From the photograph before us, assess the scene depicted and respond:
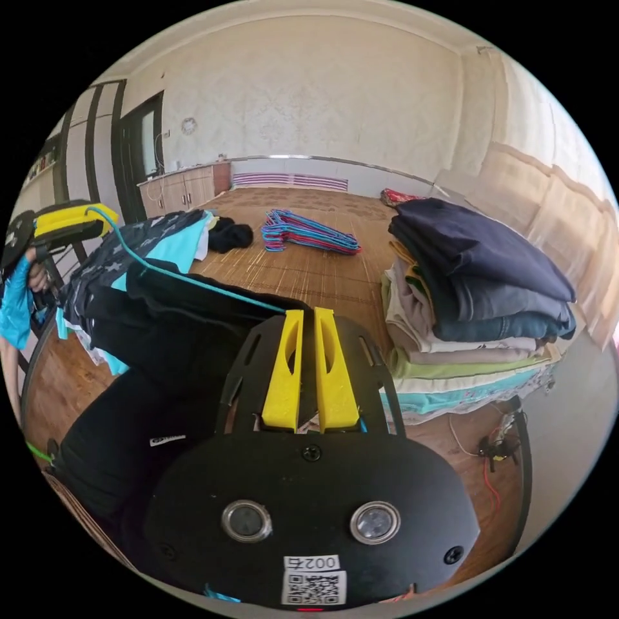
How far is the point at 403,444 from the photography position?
4.5 centimetres

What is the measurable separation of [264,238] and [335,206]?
103.1 centimetres

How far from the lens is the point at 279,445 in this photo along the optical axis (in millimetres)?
46

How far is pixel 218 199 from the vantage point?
4.849ft

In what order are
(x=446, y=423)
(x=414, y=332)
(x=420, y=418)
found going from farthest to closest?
(x=446, y=423) > (x=420, y=418) > (x=414, y=332)

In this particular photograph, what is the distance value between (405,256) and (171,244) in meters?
0.73

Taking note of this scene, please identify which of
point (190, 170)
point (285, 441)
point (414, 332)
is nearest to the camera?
point (285, 441)

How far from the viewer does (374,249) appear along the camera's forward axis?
0.78m

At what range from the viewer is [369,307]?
493mm

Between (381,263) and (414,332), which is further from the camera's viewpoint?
(381,263)

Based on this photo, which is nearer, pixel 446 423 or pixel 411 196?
pixel 446 423

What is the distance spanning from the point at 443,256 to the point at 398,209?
246 millimetres

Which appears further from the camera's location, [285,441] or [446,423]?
[446,423]

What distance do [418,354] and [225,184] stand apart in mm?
2580

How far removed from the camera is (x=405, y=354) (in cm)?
33.3

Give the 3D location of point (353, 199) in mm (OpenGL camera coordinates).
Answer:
(440, 1205, -1691)

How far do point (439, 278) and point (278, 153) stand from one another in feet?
8.06

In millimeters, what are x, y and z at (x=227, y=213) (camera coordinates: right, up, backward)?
(-590, 685, -1070)

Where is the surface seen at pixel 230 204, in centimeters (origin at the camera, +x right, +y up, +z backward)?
(-70.1, 92.8, -130.1)

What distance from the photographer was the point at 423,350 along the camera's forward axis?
0.31m

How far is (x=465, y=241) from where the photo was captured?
0.18m

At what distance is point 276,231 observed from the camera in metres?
0.62

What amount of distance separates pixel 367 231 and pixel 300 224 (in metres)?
0.42
